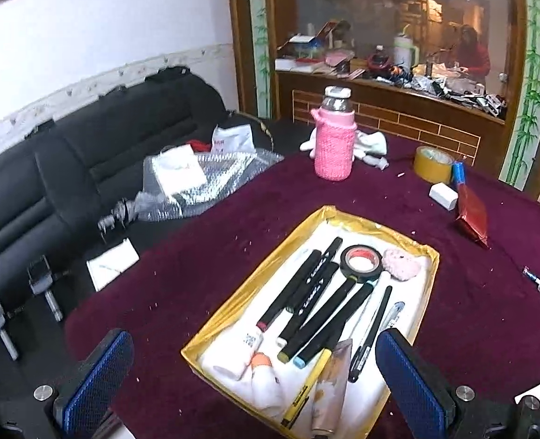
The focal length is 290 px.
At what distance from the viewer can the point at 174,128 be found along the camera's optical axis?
1264 mm

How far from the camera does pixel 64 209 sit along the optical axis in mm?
861

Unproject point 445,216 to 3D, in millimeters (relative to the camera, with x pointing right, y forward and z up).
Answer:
(338, 481, 15)

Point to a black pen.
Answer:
(372, 330)

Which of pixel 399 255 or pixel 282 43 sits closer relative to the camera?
pixel 399 255

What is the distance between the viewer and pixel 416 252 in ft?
1.174

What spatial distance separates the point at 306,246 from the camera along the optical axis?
397 mm

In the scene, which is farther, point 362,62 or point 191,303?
point 362,62

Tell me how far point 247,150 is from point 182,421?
1.083m

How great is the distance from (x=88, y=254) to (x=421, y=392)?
1050 millimetres

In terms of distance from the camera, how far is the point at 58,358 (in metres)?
0.544

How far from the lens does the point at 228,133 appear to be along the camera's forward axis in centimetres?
116.6

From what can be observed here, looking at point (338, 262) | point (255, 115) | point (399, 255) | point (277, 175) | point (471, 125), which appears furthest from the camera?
point (255, 115)

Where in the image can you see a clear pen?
(393, 313)

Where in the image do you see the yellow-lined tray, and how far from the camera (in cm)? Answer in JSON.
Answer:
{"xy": [344, 222], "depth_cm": 41.0}

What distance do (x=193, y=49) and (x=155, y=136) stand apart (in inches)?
28.38

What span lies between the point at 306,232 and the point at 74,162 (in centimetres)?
97.2

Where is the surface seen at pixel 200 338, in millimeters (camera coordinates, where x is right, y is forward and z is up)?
(-67, 256, -115)

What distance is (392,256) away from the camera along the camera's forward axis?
0.350 m

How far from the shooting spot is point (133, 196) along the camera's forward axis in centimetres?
108.0
